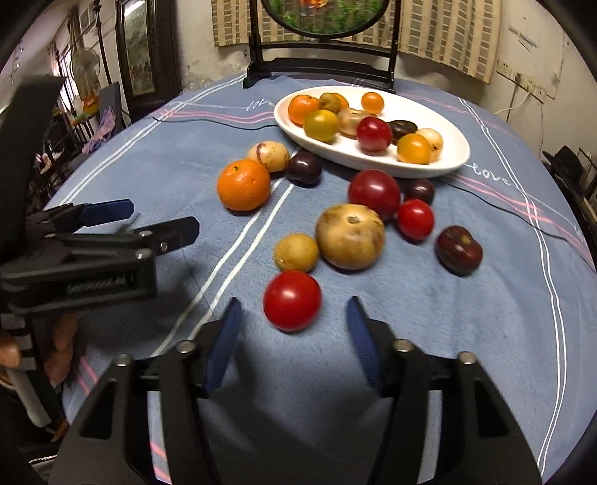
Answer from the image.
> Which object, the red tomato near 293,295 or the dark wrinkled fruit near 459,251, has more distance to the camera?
the dark wrinkled fruit
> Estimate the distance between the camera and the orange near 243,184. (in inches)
6.5 inches
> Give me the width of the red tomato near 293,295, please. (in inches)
1.2 inches
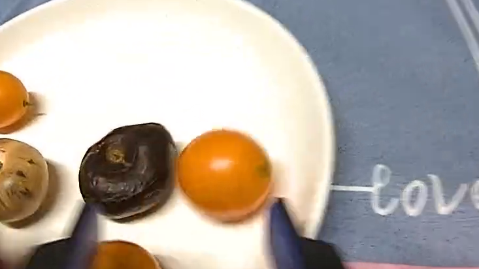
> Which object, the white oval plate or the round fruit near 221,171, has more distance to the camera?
the white oval plate
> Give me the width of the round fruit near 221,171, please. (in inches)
1.5 inches
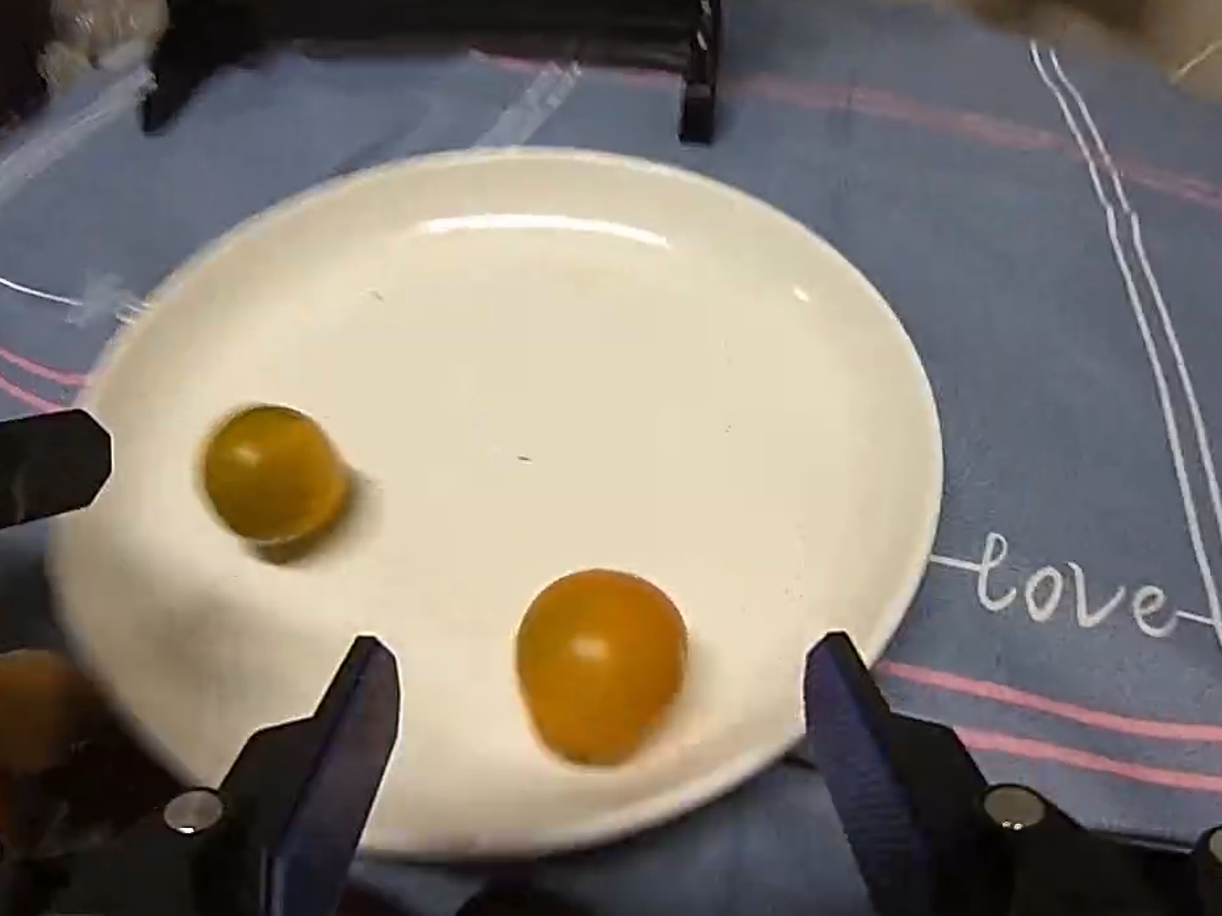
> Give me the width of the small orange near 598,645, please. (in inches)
1.4 inches
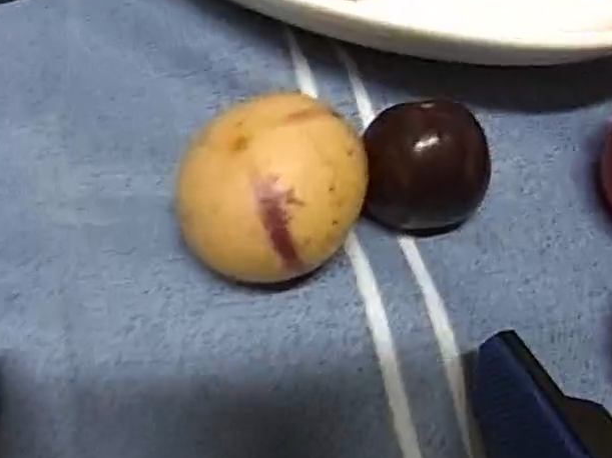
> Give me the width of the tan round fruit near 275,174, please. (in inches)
1.5 inches
